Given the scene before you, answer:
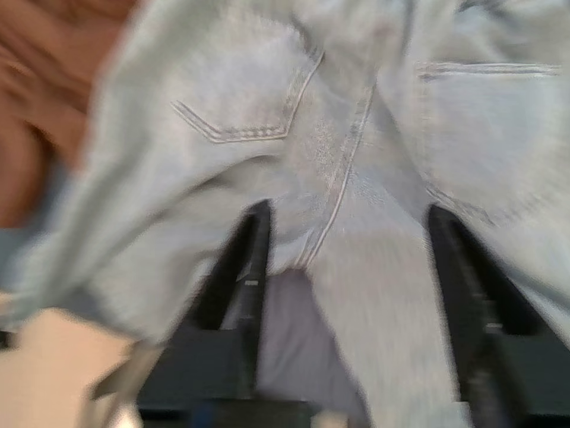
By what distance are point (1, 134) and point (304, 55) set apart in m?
0.331

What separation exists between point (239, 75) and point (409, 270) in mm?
249

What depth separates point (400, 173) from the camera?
0.363 meters

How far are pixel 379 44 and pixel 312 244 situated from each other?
20.0 cm

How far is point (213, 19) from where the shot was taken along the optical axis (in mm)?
395

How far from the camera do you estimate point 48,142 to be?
1.457ft

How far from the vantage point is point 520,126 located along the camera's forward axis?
326mm

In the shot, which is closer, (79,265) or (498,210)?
(498,210)

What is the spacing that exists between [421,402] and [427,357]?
0.042m

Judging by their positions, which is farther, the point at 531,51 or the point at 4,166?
the point at 4,166

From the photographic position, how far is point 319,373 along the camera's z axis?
39.7 cm

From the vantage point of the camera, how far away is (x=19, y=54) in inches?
17.01

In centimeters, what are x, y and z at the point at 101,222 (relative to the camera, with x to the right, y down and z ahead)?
(-18.6, 0.8, 40.7)

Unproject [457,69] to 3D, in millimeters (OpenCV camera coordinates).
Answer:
(160, -134, 341)

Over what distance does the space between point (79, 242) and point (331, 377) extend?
293 millimetres

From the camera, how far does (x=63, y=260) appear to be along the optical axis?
0.409 metres

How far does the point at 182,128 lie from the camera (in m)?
0.385

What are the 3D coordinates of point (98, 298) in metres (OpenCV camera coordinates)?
(-0.199, 0.090, 0.427)

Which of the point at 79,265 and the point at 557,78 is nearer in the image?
the point at 557,78

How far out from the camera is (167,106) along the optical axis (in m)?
0.396

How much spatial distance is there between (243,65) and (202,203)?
5.57 inches
